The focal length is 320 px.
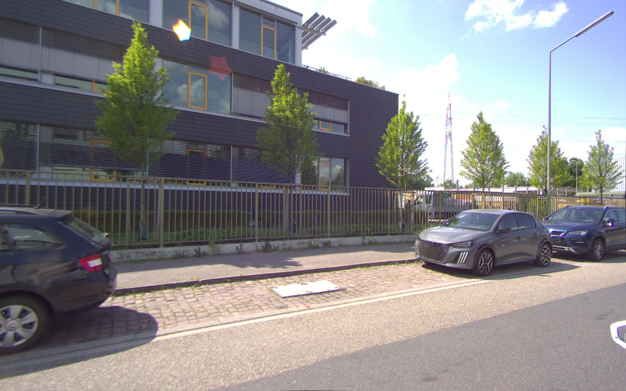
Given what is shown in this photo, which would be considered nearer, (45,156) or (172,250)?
(172,250)

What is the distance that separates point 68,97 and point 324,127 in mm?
13192

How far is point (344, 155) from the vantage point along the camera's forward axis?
21.7 m

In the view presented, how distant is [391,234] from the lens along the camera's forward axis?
38.1 ft

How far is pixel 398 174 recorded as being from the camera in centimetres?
1331

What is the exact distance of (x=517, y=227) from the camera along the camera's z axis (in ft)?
26.1

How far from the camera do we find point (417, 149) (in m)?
13.6

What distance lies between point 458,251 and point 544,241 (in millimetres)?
3204

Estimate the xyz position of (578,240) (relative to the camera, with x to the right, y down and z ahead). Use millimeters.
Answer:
(7675, 1189, 9366)

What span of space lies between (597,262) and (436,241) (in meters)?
4.79

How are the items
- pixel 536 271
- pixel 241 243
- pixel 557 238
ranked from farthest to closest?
pixel 557 238 → pixel 241 243 → pixel 536 271

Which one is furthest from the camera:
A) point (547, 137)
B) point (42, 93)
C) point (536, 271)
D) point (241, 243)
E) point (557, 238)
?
point (547, 137)

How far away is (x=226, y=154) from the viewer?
680 inches

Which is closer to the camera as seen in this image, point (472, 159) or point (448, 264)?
point (448, 264)

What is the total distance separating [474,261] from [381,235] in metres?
4.45

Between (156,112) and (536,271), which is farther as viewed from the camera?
(156,112)

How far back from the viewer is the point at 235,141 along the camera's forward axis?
1759 centimetres

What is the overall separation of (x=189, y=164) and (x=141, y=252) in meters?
9.44

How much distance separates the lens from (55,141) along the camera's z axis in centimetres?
1337

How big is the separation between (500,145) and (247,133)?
42.3ft

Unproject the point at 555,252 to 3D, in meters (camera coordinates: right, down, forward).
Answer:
(7.56, 1.65, 10.10)

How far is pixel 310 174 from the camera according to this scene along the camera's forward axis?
29534 millimetres

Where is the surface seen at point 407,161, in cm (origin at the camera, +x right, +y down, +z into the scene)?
(385, -147, 1338)
